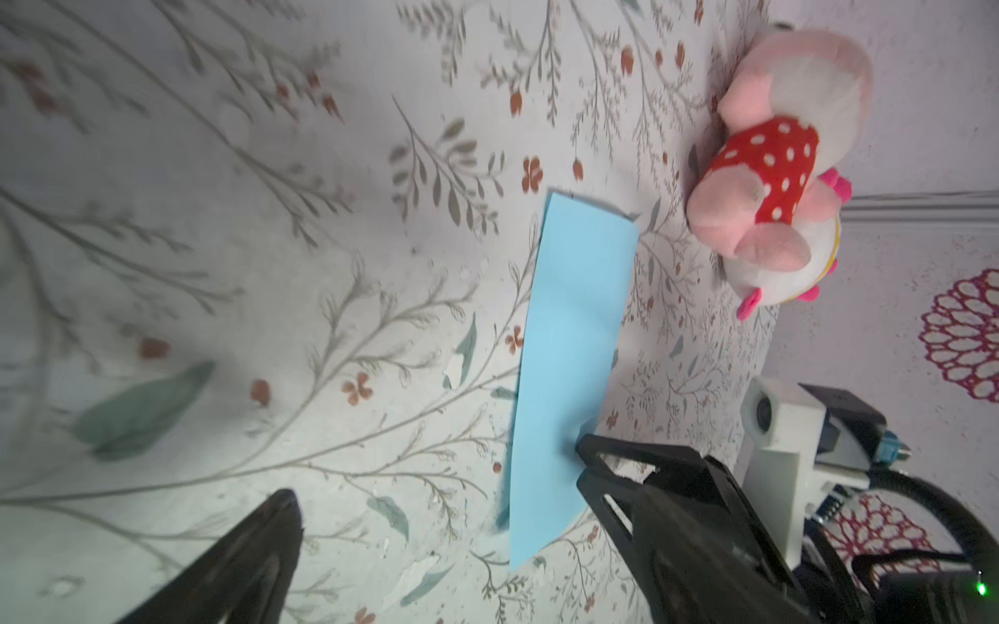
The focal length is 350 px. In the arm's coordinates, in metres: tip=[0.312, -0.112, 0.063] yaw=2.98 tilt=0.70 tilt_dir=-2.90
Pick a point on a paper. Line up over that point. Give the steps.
Paper: pixel (588, 239)
Where the gripper would land: (372, 418)
Offset right in the picture ~ 0.144 m
Offset up in the picture ~ 0.064 m
Picture right, in the arm's axes = (cos(yaw), sin(yaw)) = (cos(2.98), sin(2.98)) = (-0.987, 0.161)
Picture up, in the arm's axes = (-sin(yaw), cos(yaw)) = (-0.161, -0.987)
Move = offset right * picture right + offset up * picture up = 0.144 * (-0.987, 0.161) + 0.064 * (-0.161, -0.987) = (-0.152, -0.040) m
Goal = tip + move = (0.312, -0.112) + (-0.152, -0.040) = (0.160, -0.152) m
Distance to move = sqrt((-0.152)**2 + (-0.040)**2) = 0.157 m
Lined up already (within 0.02 m)? 0.157 >= 0.02, so no
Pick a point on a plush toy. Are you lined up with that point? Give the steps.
Plush toy: pixel (792, 107)
Where the gripper would land: (372, 418)
Offset right in the picture ~ 0.319 m
Offset up in the picture ~ 0.153 m
Picture right, in the arm's axes = (cos(yaw), sin(yaw)) = (cos(2.98), sin(2.98)) = (-0.987, 0.161)
Picture up, in the arm's axes = (-sin(yaw), cos(yaw)) = (-0.161, -0.987)
Move = offset right * picture right + offset up * picture up = 0.319 * (-0.987, 0.161) + 0.153 * (-0.161, -0.987) = (-0.339, -0.100) m
Goal = tip + move = (0.312, -0.112) + (-0.339, -0.100) = (-0.027, -0.212) m
Distance to move = sqrt((-0.339)**2 + (-0.100)**2) = 0.353 m
Lined up (within 0.02 m)? 0.353 >= 0.02, so no
